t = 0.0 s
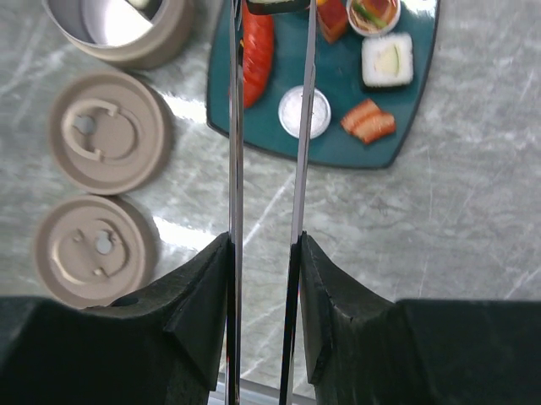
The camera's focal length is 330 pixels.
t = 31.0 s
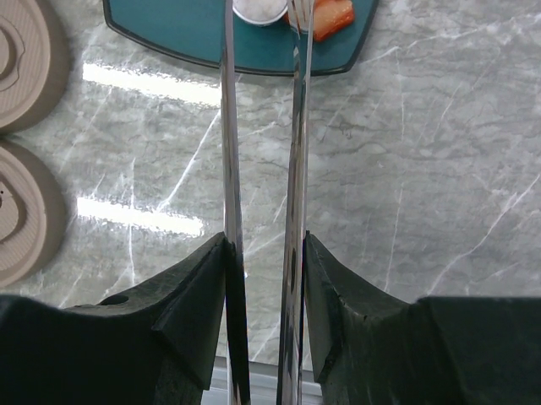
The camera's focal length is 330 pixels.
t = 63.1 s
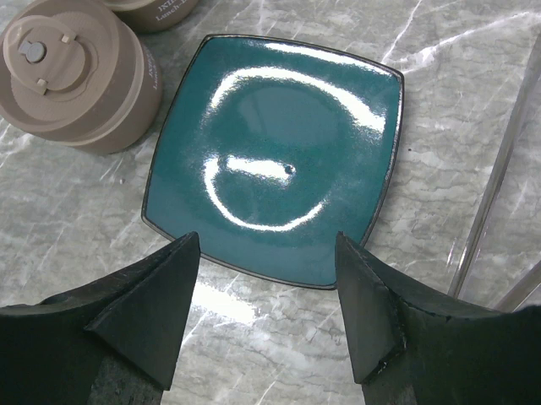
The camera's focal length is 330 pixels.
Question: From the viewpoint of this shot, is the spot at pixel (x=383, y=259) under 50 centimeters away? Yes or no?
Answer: yes

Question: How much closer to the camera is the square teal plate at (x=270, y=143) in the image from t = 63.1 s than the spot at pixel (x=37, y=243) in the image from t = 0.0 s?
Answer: 5.1 centimeters

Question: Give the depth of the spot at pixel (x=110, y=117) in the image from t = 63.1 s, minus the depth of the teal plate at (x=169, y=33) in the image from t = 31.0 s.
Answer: 3.8 centimeters

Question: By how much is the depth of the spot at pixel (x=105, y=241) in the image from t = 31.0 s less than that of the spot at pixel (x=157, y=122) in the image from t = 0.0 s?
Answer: 4.4 centimeters

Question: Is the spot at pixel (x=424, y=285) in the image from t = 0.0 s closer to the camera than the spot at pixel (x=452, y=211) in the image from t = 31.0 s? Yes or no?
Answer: no

